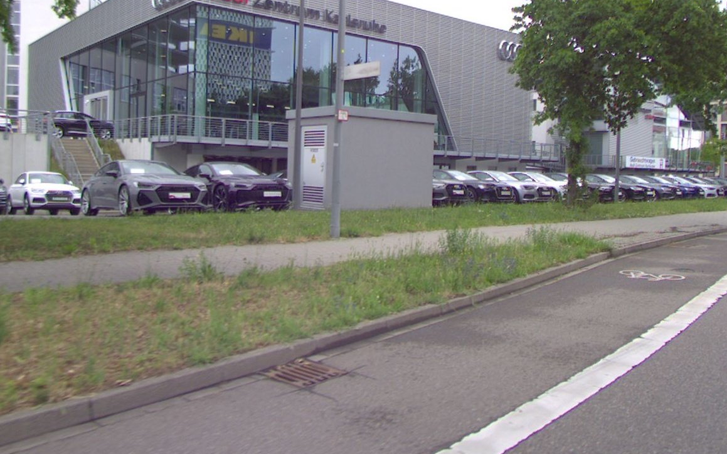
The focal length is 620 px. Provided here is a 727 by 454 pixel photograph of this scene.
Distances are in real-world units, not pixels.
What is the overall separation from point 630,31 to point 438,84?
81.4 feet

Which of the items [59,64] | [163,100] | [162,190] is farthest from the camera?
[163,100]

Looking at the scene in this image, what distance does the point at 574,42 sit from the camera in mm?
17869

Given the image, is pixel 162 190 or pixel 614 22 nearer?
pixel 162 190

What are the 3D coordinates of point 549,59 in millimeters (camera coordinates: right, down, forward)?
(5286, -4606, 17940)

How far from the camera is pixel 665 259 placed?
11257mm

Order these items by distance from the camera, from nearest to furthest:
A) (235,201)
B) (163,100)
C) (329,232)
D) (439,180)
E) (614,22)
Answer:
(329,232) < (235,201) < (614,22) < (439,180) < (163,100)

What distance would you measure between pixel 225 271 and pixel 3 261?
115 inches

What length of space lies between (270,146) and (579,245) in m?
24.9

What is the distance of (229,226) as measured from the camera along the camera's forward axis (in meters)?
11.6

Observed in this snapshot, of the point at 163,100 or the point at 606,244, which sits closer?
the point at 606,244

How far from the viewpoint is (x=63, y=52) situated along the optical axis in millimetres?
46848

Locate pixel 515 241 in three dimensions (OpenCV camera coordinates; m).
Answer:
(2.61, 0.23, 11.07)

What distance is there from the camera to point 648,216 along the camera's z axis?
62.9ft

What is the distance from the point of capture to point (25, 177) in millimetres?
22194

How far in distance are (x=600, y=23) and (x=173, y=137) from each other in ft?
62.2

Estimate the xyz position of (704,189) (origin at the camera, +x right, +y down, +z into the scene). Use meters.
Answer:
(16.52, -1.82, 31.80)

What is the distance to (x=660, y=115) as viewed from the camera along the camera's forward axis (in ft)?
239

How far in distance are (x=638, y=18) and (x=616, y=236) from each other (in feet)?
24.9

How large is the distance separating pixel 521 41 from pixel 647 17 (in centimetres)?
417

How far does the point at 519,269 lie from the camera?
885cm

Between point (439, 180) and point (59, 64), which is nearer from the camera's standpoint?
point (439, 180)

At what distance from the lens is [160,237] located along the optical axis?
10094 mm
